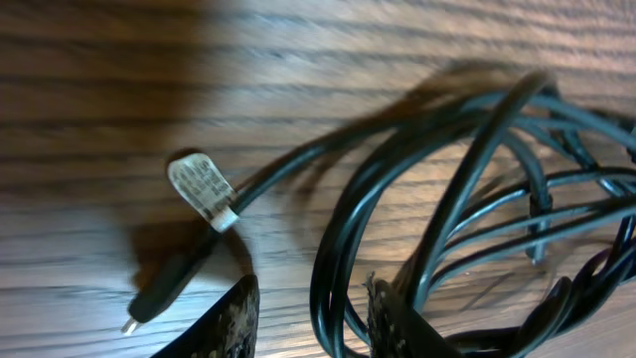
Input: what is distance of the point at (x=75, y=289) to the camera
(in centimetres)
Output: 8.0 centimetres
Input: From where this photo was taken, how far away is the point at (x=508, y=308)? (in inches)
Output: 7.0 inches
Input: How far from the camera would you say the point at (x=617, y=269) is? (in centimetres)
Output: 15.6 centimetres
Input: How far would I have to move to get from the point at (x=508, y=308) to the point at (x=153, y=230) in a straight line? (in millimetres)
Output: 184 millimetres
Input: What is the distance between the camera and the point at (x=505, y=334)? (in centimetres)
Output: 15.5 centimetres
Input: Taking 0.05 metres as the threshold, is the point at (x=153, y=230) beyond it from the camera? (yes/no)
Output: yes
